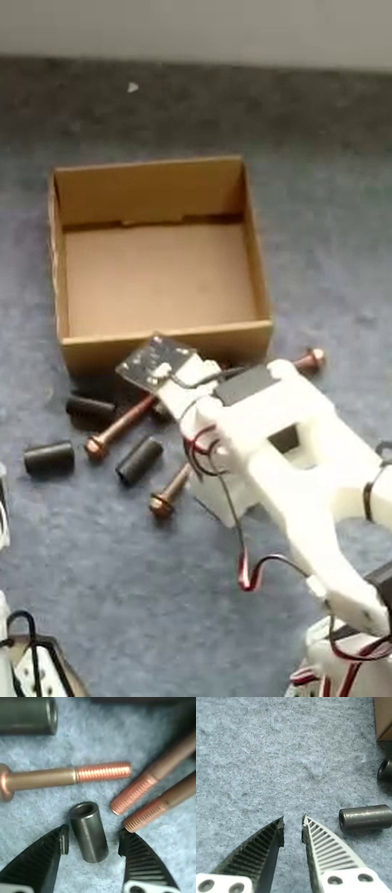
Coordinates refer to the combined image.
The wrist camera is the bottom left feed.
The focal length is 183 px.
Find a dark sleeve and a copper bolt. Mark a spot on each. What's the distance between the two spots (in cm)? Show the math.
Dark sleeve: pixel (89, 832), depth ≈ 10.4 cm
Copper bolt: pixel (56, 776), depth ≈ 9.5 cm
Difference in the image plane ≈ 3.5 cm
Depth difference = 10.4 - 9.5 = 0.9 cm
Straight-line distance = sqrt(difference in the image plane^2 + depth difference^2) = sqrt(3.5^2 + 0.9^2) = 3.6 cm
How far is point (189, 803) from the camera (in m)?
0.11
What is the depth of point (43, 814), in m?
0.12
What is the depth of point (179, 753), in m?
0.09
